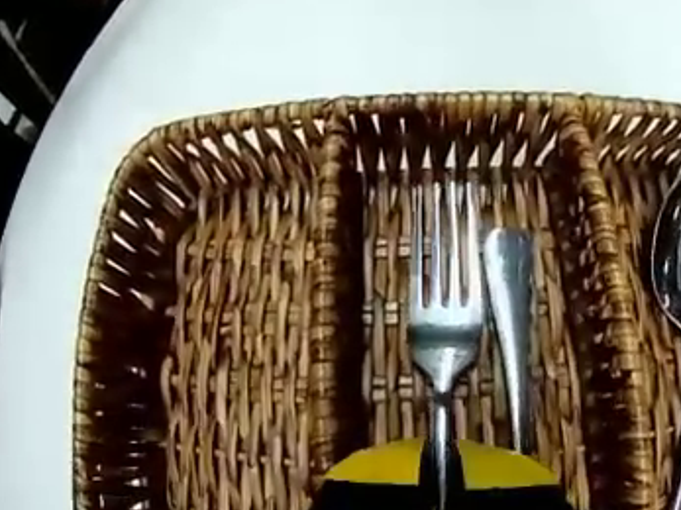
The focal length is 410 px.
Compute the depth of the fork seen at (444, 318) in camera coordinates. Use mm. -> 134 millimeters
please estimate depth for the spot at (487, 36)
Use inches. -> 8.2 inches
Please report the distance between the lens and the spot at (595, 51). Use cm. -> 19.2 centimeters
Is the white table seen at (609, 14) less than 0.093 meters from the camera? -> No
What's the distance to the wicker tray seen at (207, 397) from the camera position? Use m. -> 0.152 meters
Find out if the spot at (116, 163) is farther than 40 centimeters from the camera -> No
